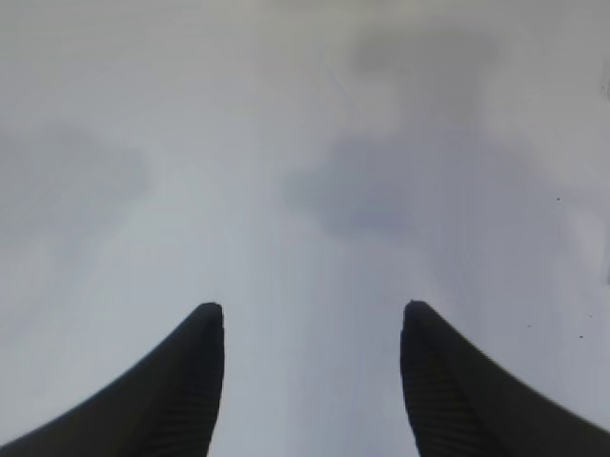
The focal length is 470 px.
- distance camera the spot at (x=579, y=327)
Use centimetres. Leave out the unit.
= 33.7
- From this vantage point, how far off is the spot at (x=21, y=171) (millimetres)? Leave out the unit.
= 286
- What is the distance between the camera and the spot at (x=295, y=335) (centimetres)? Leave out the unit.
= 30.3
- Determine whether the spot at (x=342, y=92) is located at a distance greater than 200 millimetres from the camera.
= yes
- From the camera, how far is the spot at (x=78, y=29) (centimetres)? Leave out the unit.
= 30.1
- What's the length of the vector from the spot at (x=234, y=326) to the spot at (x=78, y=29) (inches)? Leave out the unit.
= 8.4
